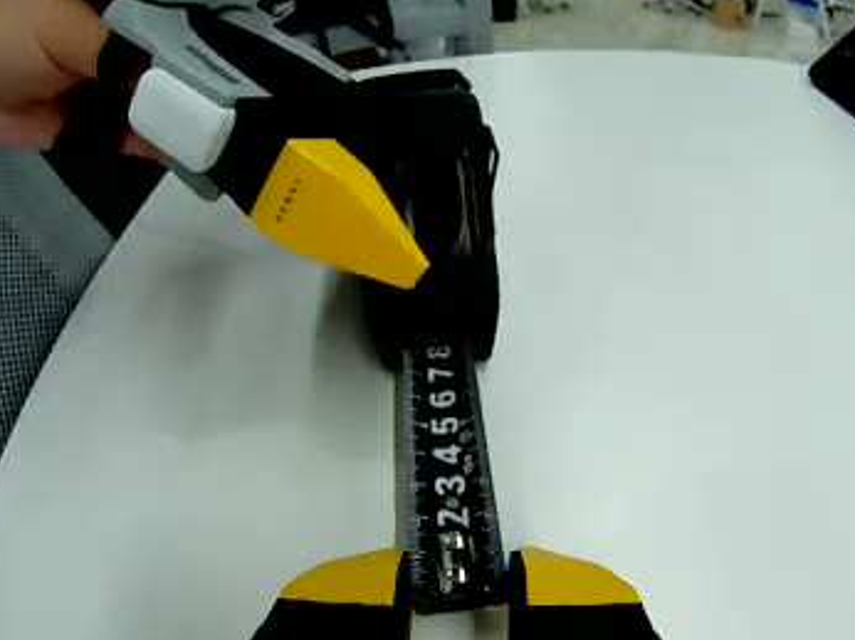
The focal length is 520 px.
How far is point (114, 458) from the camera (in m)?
0.162
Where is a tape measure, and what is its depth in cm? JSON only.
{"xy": [446, 478], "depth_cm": 12.9}
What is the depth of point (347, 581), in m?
0.086
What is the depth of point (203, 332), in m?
0.213
